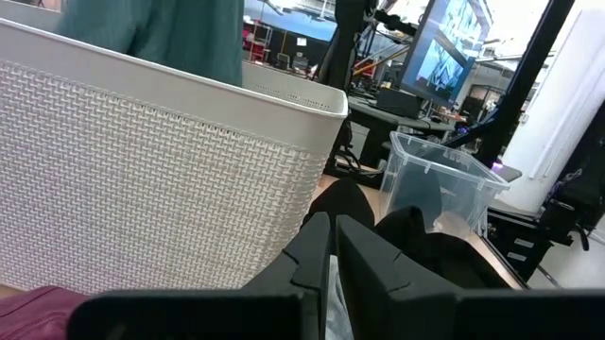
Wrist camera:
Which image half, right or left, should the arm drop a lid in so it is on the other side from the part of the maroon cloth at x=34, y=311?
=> right
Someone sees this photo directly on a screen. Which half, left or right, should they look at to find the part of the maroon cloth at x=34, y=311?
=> left
